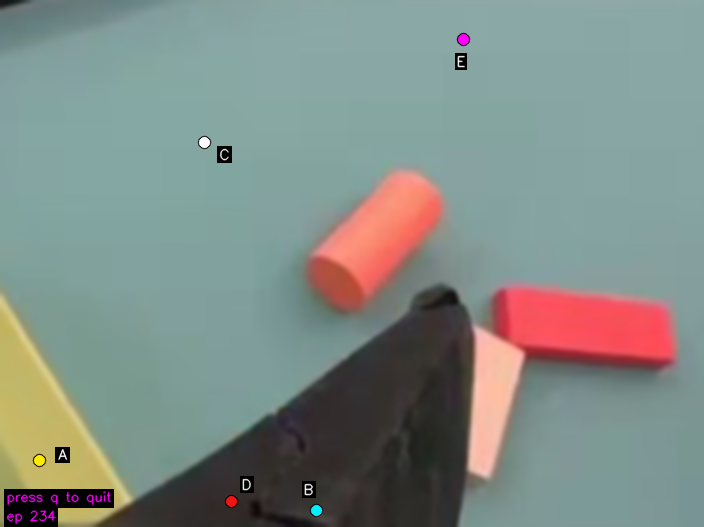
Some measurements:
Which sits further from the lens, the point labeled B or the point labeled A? the point labeled A
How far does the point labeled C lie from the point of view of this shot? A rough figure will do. 42 cm
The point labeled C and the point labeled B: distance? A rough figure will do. 37 cm
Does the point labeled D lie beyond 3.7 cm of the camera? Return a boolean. true
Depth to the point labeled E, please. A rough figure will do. 50 cm
